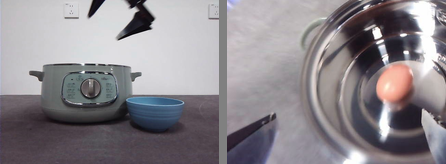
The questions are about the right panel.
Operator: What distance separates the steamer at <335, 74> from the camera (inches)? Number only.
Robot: 11.9
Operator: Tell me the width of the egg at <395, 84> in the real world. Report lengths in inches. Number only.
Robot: 1.9
